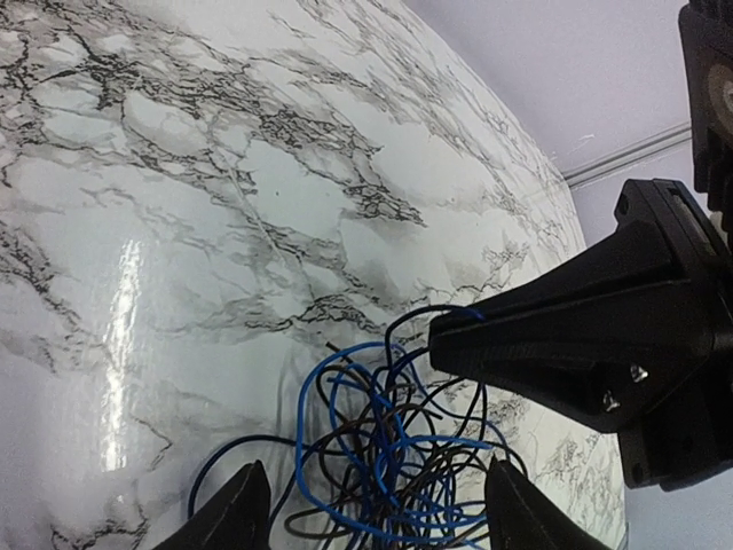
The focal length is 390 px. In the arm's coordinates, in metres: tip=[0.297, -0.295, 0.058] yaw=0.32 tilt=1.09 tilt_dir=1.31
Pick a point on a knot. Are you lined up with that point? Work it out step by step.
Knot: pixel (383, 457)
Where the gripper would land if it went straight down: (276, 470)
Error right in the image ≈ 0.035 m
Error up in the image ≈ 0.005 m
Image right, in the arm's axes = (cos(yaw), sin(yaw)) = (cos(0.32), sin(0.32)) = (0.949, 0.315)
Image up, in the arm's axes = (-sin(yaw), cos(yaw)) = (-0.315, 0.949)
Move = error right × image right + error up × image up = 0.035 × (0.949, 0.315) + 0.005 × (-0.315, 0.949) = (0.032, 0.016) m
Target = tip + move = (0.297, -0.295) + (0.032, 0.016) = (0.329, -0.279) m
Length of the move = √(0.032² + 0.016²) = 0.036 m
Lined up (within 0.02 m)? 0.036 ≥ 0.02, so no
